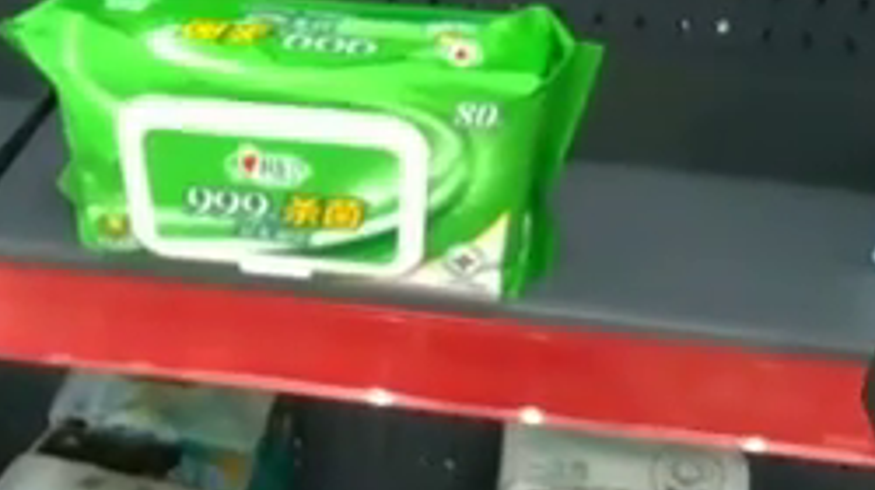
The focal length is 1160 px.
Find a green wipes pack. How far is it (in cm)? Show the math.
Pixel: (316, 134)
Endpoints: (66, 126), (565, 155)
Size in pixels = √((565 - 66)² + (155 - 126)²) = 500 px
True size ≈ 18.8 cm
Depth = focal length · true size / size in pixels = 1160 · 18.8 / 500 = 43.6 cm
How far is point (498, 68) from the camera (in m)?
0.402
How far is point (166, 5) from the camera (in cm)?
44.1
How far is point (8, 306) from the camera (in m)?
0.473
